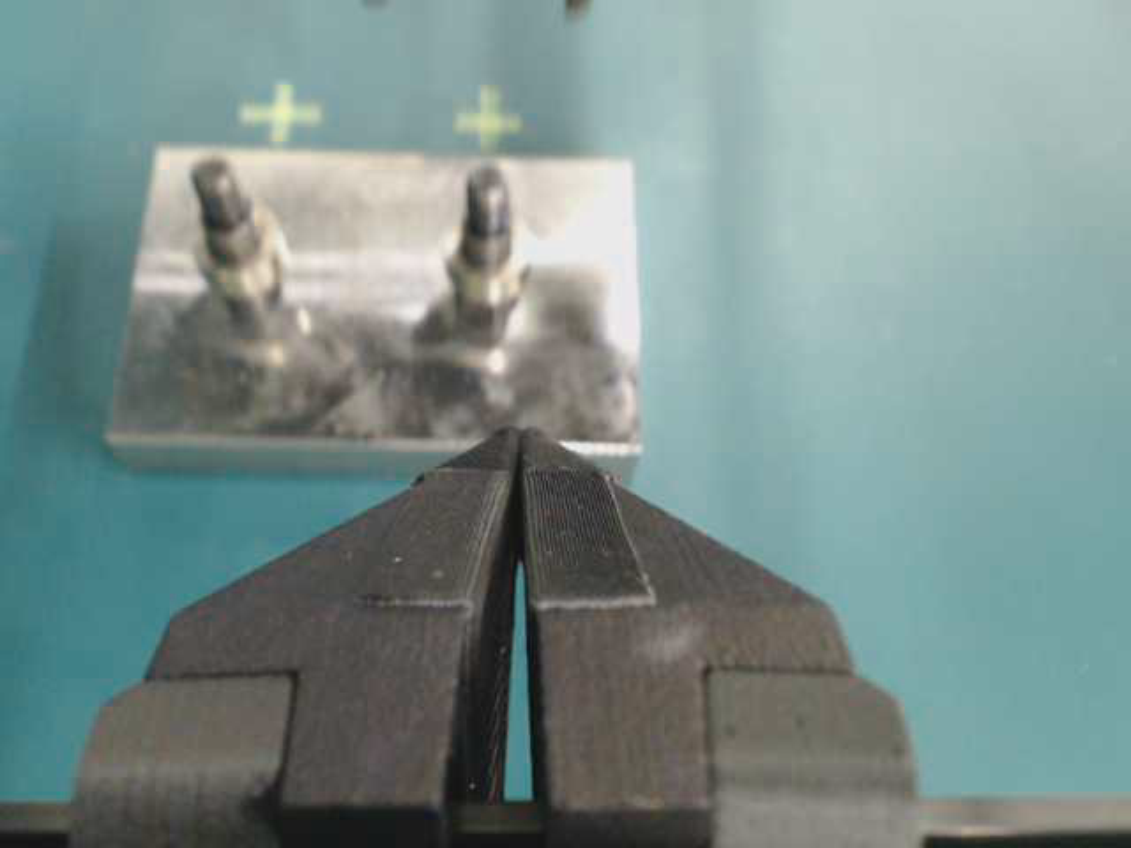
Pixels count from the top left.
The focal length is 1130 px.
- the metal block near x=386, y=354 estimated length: 14.9 centimetres
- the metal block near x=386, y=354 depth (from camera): 32.6 centimetres
